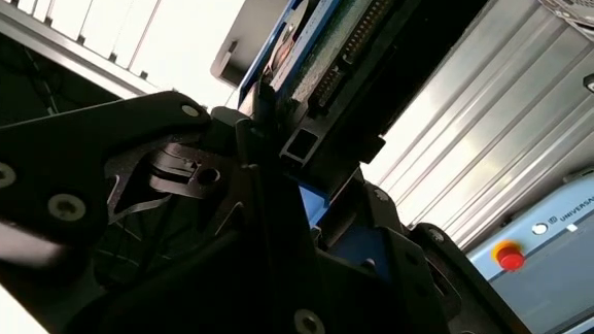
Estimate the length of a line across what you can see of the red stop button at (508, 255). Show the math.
True size: about 3.1 cm
Opposite edges: (504, 246), (516, 269)
Apparent size = sqrt((516 - 504)^2 + (269 - 246)^2) = 26 px
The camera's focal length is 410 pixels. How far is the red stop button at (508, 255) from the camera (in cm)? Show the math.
Distance from the camera = focal length * true size / apparent size = 410 * 3.1 / 26 = 48.9 cm
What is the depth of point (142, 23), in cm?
44.7
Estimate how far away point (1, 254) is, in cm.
6.7
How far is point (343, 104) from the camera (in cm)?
11.0
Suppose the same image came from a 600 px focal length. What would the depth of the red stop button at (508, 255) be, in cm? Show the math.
Distance from the camera = focal length * true size / apparent size = 600 * 3.1 / 26 = 71.5 cm
